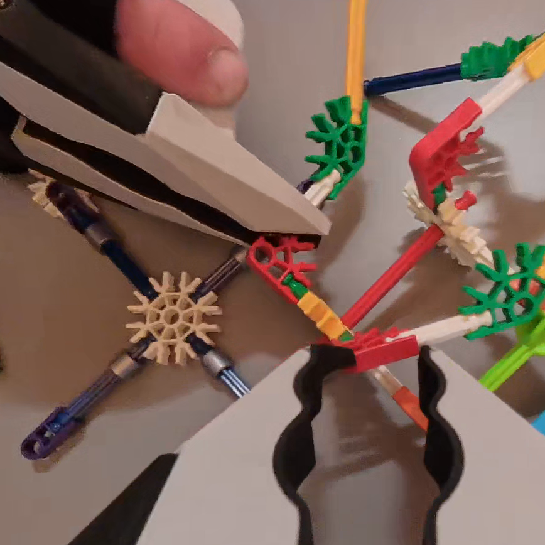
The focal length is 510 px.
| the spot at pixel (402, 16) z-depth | 25 centimeters |
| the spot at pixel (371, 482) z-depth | 17 centimeters |
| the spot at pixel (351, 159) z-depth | 19 centimeters |
